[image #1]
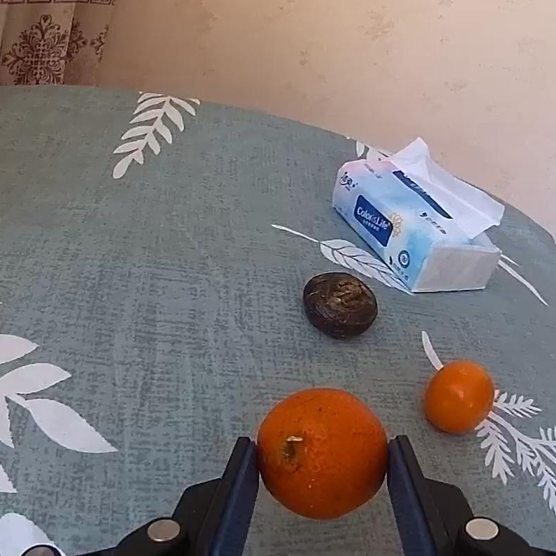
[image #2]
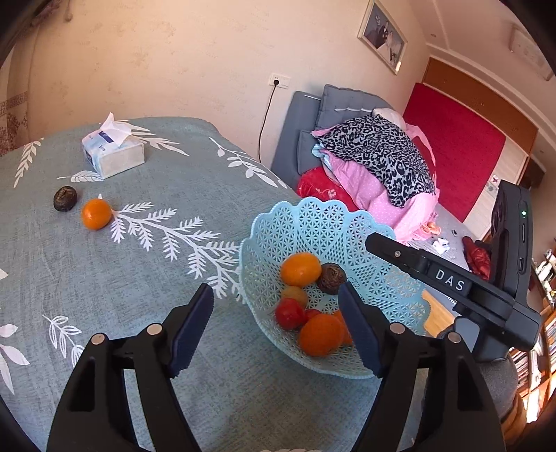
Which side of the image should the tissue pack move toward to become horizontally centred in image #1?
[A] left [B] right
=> A
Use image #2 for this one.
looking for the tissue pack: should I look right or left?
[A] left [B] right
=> A
